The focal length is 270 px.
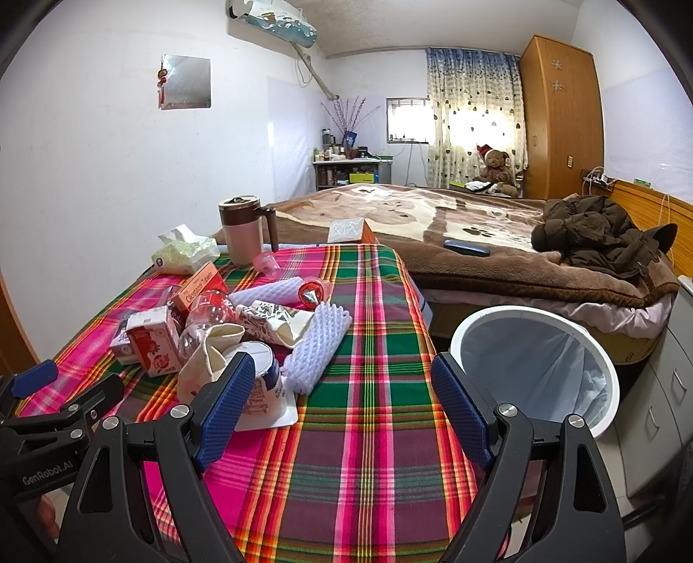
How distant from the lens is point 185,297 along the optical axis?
30.4cm

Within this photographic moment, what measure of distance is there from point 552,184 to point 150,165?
2596 millimetres

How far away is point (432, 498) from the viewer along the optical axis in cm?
13.5

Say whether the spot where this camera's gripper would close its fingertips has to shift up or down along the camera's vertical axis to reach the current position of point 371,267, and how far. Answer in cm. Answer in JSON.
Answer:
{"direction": "up", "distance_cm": 7.2}

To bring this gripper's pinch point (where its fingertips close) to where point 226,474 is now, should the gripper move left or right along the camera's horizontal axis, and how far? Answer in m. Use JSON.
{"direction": "left", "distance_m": 0.087}

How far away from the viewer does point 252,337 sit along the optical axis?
0.969ft

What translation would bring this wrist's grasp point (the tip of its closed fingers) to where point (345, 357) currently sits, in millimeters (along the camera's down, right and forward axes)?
(37, 6, 149)

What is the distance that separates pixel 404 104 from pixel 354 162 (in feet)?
2.92

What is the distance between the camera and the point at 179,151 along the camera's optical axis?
3.927 ft

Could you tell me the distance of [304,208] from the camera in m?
1.11

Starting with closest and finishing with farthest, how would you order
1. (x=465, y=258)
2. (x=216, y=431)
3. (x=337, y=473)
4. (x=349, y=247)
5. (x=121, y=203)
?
(x=216, y=431)
(x=337, y=473)
(x=349, y=247)
(x=465, y=258)
(x=121, y=203)

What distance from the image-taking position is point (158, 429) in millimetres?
59

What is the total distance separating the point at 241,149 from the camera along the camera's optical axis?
1.62 meters

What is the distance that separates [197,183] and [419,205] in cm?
129.6

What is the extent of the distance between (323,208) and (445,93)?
2.07 meters

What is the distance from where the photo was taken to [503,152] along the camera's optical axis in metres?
1.96

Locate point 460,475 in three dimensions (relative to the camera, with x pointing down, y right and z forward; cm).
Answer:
(13.9, 8.9, 14.7)

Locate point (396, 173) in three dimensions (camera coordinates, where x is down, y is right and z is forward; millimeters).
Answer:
(-1216, 597, 2605)

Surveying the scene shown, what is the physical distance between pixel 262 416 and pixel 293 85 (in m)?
2.62

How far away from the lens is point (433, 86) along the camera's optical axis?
77.23 inches

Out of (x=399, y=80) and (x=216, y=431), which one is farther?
(x=399, y=80)

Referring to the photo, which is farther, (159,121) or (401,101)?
(401,101)

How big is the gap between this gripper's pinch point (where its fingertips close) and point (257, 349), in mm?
103

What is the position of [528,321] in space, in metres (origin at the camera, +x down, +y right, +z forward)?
(0.049, 0.277, 0.320)

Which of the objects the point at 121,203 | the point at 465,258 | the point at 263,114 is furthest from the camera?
the point at 263,114

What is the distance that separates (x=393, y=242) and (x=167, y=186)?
128.9 centimetres
